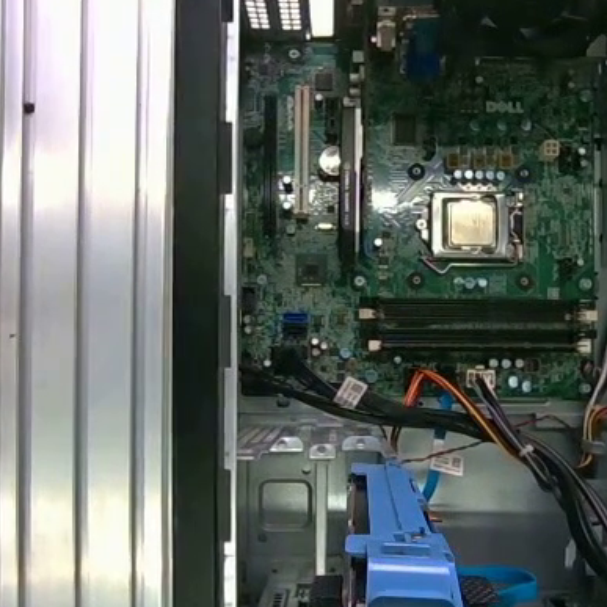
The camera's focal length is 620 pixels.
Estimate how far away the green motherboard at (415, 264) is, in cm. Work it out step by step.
Physical size ≈ 20.2 cm
Opposite edges: (412, 368), (422, 78)
Apparent size = sqrt((422 - 412)^2 + (368 - 78)^2) = 290 px
Depth = focal length * physical size / apparent size = 620 * 20.2 / 290 = 43.2 cm
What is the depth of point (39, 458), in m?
0.437
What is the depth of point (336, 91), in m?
0.425
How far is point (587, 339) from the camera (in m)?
0.424
